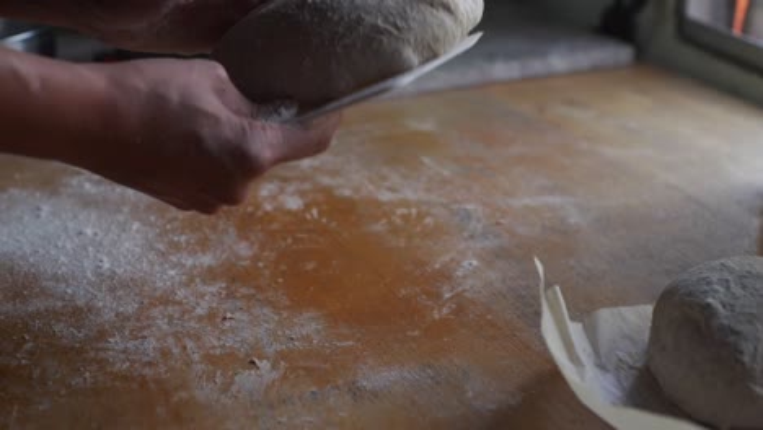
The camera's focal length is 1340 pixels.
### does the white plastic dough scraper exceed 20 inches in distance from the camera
Yes

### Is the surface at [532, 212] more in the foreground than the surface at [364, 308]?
No

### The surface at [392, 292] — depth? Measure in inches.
46.3 inches

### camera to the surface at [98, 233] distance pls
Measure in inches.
49.6 inches

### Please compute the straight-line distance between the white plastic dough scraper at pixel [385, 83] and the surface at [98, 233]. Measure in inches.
15.4 inches

